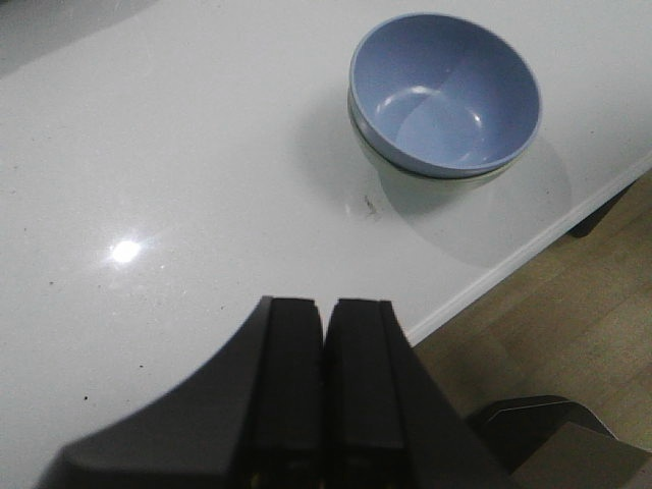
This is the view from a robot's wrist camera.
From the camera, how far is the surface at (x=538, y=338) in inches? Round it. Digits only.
43

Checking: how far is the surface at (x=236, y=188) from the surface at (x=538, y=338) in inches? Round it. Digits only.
36

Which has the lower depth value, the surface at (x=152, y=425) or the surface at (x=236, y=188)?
surface at (x=152, y=425)

